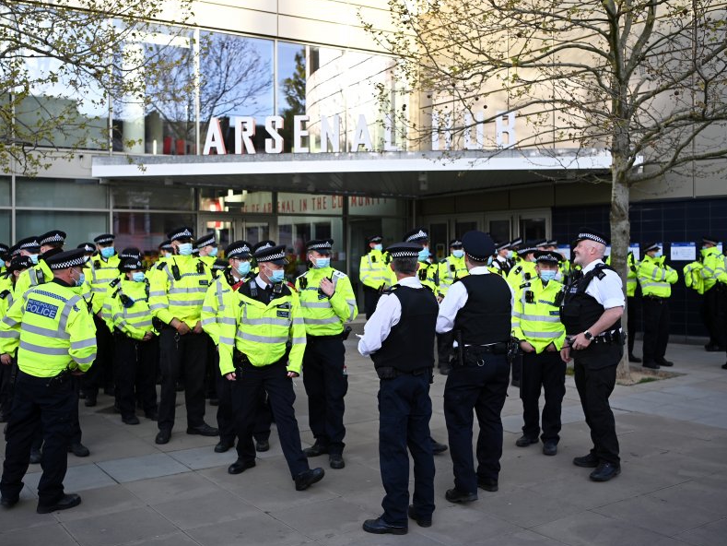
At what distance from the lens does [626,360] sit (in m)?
10.8

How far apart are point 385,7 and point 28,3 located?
11.0m

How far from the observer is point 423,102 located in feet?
64.4

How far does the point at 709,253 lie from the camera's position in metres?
13.1

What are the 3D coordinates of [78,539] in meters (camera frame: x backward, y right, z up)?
(-4.90, -1.97, -1.84)

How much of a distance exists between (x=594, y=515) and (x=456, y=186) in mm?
13476

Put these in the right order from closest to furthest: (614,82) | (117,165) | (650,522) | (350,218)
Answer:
(650,522), (614,82), (117,165), (350,218)

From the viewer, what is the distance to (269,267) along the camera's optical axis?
606cm

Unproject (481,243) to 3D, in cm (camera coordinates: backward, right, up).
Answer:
(-566, 94, 23)

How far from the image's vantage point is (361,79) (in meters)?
19.0

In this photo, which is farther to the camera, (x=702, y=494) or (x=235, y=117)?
(x=235, y=117)

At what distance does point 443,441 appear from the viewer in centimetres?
742

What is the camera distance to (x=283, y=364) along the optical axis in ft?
20.2

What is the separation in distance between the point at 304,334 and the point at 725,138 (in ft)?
36.0

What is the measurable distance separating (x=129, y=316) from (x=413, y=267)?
4.21 m

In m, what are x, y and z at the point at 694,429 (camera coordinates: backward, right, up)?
(-7.87, 3.68, -1.74)

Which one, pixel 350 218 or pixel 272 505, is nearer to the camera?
pixel 272 505

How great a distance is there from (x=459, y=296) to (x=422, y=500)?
1.57 m

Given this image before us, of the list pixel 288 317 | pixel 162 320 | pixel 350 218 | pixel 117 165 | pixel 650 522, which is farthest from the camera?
pixel 350 218

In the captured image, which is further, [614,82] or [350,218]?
[350,218]

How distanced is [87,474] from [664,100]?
1360cm

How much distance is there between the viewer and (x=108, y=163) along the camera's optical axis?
15.3 m

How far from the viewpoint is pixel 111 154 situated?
15.9 metres
